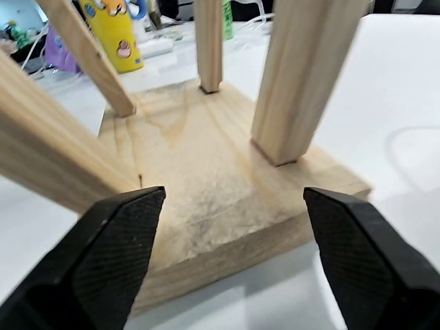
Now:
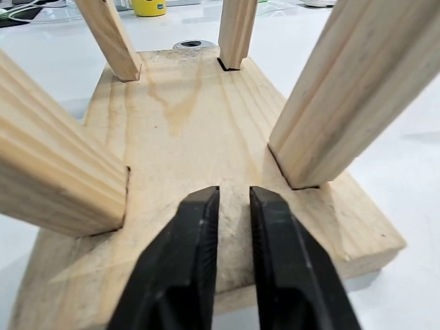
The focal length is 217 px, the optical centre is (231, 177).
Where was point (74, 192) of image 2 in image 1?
moved
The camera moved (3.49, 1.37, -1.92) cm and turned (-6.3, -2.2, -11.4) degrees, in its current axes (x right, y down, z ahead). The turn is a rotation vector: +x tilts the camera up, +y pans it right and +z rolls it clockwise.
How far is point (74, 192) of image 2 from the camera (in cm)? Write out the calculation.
Same point in image 1: it moved, so can't triangulate
Estimated depth: about 7.0 cm
